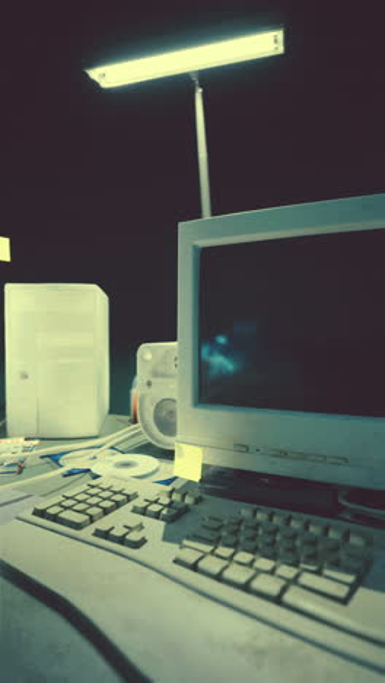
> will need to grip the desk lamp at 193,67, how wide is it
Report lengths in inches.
15.2in
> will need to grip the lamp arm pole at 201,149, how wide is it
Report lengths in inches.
0.6in
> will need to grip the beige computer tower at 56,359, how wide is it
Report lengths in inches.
8.2in
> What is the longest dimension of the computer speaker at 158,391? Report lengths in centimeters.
20.1cm
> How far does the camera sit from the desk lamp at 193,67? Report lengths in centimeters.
103.7cm
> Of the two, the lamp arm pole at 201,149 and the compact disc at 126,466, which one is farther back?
The lamp arm pole
